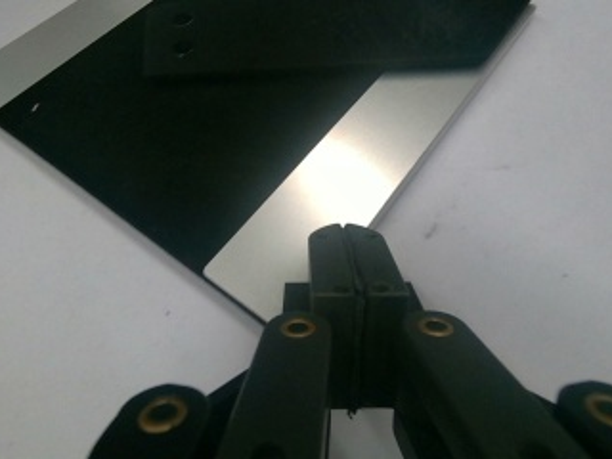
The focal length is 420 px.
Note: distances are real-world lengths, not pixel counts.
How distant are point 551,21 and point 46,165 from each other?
0.196 m

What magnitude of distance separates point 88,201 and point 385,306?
103mm

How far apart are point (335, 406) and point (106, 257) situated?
81mm

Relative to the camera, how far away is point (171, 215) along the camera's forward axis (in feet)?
0.413

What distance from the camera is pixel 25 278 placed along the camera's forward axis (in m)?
0.119

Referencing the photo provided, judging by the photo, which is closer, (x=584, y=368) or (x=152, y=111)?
(x=584, y=368)

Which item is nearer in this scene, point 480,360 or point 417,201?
point 480,360

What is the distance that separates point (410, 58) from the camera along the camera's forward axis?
0.152 metres

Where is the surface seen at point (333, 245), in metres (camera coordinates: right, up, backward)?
(0.006, -0.003, -0.089)

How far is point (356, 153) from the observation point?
0.442 feet

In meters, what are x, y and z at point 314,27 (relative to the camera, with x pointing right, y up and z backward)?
(0.003, 0.079, -0.161)

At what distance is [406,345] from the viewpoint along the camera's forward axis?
6.6 centimetres

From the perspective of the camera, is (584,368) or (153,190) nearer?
(584,368)

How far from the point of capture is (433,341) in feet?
0.212

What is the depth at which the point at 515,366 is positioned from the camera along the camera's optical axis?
102mm

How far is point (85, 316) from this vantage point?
0.369 ft

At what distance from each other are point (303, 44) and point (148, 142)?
0.068 m

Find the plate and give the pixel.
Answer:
[190, 144]
